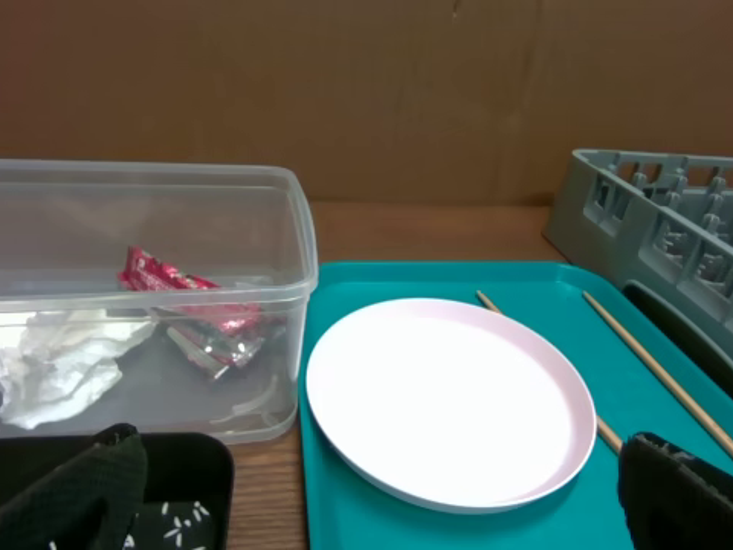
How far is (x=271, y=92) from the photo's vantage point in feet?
1.802

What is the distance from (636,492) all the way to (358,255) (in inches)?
16.80

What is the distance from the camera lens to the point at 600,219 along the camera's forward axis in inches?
19.47

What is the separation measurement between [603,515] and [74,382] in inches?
11.41

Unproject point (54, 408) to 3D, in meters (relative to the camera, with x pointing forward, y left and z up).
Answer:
(0.258, 0.160, -0.068)

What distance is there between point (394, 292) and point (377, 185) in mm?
219

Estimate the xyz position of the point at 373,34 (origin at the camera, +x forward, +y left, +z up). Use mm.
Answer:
(533, -8, 259)

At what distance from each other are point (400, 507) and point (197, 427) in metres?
0.123

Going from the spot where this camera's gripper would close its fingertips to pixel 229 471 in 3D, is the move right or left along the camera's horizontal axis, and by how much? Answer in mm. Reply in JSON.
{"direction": "left", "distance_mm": 68}

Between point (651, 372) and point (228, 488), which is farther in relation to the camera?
point (651, 372)

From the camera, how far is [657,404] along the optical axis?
34.6 cm

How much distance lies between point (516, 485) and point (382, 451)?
7.7 centimetres

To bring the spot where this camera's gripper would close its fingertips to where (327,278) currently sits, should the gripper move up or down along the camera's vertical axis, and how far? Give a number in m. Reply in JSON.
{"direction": "up", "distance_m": 0.031}

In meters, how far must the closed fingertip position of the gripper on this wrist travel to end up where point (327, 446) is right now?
0.210

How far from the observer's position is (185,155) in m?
0.573

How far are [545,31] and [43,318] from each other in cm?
56.6

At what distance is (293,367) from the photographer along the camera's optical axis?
0.279 m

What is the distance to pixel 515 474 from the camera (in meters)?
0.279

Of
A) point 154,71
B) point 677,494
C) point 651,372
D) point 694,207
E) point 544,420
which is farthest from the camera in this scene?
point 694,207

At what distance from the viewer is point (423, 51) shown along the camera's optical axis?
0.549 metres

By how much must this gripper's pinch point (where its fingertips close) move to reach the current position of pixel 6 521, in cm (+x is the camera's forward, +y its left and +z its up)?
(-3.2, 4.8, 0.3)

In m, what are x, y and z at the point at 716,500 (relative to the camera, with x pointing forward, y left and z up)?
(0.067, -0.049, -0.032)

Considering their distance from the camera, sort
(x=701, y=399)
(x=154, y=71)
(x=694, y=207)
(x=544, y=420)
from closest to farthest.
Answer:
(x=544, y=420)
(x=701, y=399)
(x=154, y=71)
(x=694, y=207)

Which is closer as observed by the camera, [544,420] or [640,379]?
[544,420]

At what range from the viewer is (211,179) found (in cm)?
38.8

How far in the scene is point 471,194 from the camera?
64.8 cm

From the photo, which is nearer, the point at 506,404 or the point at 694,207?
the point at 506,404
